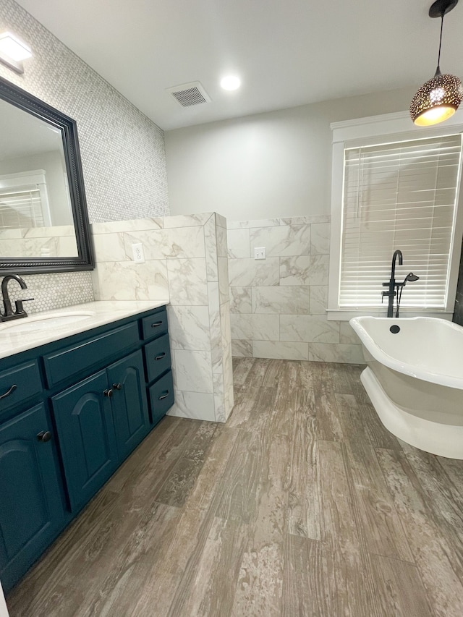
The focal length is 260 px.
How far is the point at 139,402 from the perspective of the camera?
1602mm

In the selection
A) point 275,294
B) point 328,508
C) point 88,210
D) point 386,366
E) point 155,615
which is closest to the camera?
point 155,615

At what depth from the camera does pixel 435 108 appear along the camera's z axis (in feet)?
5.09

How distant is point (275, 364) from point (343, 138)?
2.33m

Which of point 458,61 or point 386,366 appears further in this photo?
point 458,61

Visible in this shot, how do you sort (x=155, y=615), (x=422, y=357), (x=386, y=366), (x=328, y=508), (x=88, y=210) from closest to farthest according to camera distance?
(x=155, y=615), (x=328, y=508), (x=386, y=366), (x=88, y=210), (x=422, y=357)

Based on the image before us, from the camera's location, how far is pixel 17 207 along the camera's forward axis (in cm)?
148

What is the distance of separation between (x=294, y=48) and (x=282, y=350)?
259cm

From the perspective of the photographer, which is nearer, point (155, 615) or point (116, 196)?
point (155, 615)

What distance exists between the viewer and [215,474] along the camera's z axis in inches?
57.4

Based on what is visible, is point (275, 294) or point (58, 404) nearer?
point (58, 404)

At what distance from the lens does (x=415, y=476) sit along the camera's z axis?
4.53ft

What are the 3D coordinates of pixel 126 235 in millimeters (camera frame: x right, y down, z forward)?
(-739, -517, 1856)

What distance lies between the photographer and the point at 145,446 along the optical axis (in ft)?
5.61

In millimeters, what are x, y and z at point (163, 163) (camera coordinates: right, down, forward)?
(-773, -1635, 2967)

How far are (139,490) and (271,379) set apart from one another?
149 cm

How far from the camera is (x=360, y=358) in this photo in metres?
2.80

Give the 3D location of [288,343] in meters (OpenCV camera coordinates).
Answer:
(0.64, 0.39, 2.97)

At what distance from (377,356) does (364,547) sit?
3.15ft

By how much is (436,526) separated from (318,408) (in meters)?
0.95

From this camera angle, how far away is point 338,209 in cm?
260

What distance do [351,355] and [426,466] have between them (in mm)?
1433

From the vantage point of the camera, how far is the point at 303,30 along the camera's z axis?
171 centimetres
